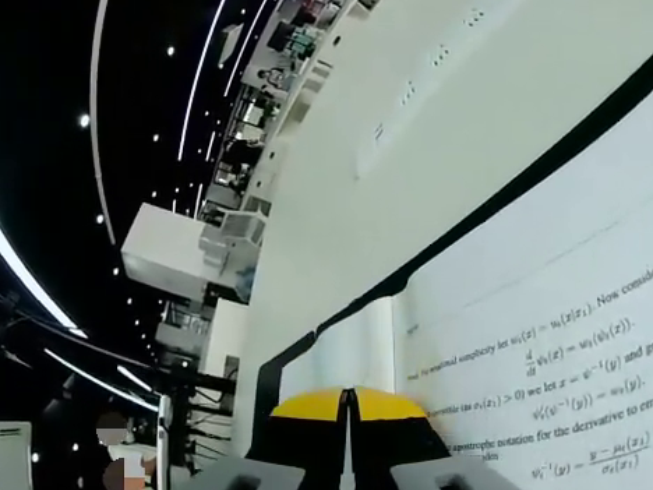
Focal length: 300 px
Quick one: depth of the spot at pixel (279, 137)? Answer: Roughly 237.9 centimeters from the viewpoint.
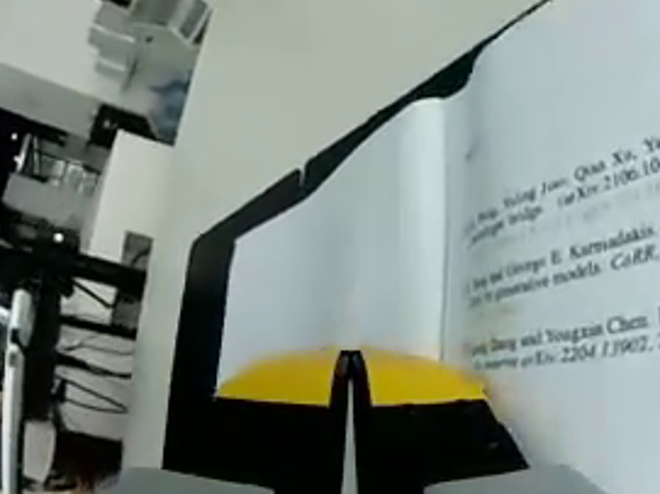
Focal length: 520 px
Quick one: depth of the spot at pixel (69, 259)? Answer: Roughly 58.1 centimeters from the viewpoint.
